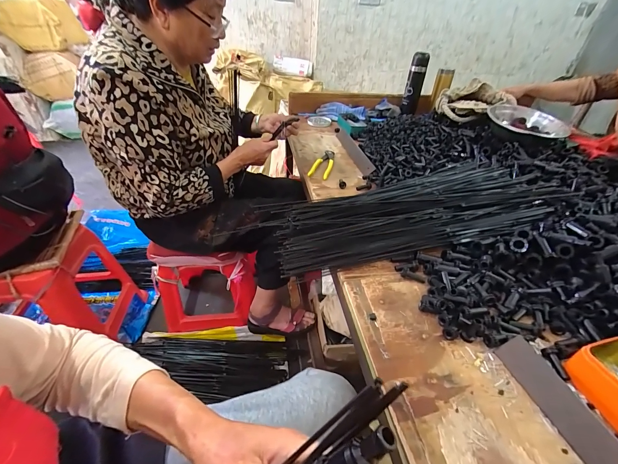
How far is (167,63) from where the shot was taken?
2.056 feet

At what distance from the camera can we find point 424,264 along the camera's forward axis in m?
0.487

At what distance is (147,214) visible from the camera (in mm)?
770

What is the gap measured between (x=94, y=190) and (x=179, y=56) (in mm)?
1987

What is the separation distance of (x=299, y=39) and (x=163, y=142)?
2194 millimetres

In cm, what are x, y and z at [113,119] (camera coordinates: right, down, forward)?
(-39.8, -22.9, 57.3)

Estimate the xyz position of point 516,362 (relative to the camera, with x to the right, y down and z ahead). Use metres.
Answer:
(0.262, 0.166, 0.357)

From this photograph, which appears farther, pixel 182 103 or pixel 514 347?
pixel 182 103

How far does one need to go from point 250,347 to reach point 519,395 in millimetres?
943

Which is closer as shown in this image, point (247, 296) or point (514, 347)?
point (514, 347)

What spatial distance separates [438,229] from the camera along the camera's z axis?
52.7 cm

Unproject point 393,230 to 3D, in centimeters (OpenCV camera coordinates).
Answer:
(15.8, -0.2, 52.9)

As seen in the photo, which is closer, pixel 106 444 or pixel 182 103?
pixel 106 444

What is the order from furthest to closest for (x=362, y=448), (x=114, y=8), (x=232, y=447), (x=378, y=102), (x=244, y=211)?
(x=378, y=102) → (x=244, y=211) → (x=114, y=8) → (x=232, y=447) → (x=362, y=448)

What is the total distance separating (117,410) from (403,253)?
0.439 meters

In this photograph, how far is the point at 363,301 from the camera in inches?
17.01

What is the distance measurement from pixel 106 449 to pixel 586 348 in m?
0.608

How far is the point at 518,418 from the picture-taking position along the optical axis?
312mm

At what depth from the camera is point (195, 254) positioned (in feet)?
2.958

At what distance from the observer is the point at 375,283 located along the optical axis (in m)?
0.463

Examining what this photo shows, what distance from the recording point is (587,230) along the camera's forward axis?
1.567 feet

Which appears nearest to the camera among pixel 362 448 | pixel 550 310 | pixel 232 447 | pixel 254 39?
pixel 362 448

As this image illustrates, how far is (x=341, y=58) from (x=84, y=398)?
270.5 cm
